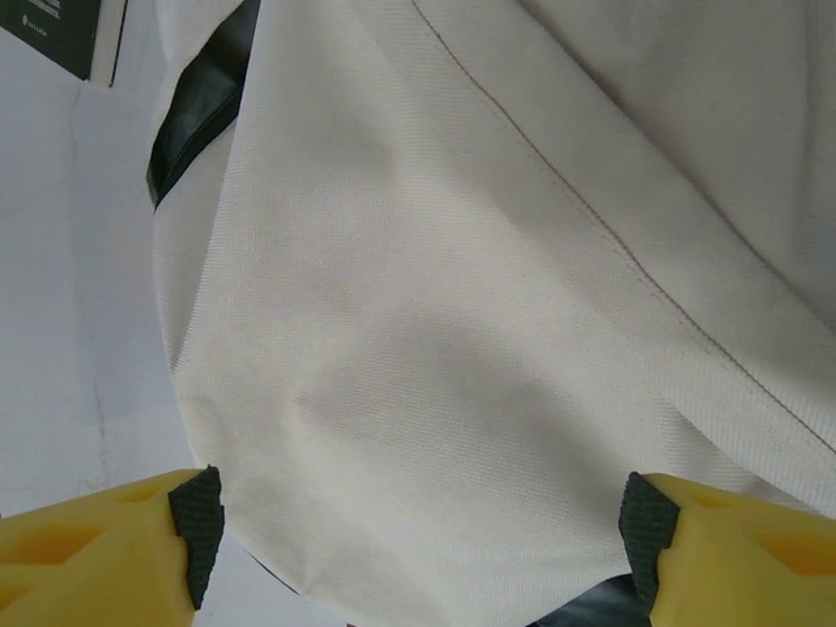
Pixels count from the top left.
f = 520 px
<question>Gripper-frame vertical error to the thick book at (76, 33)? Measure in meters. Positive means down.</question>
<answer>-0.086</answer>
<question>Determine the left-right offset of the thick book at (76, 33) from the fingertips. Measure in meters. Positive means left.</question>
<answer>0.216</answer>
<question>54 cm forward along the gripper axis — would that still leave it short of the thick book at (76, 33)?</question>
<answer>no</answer>
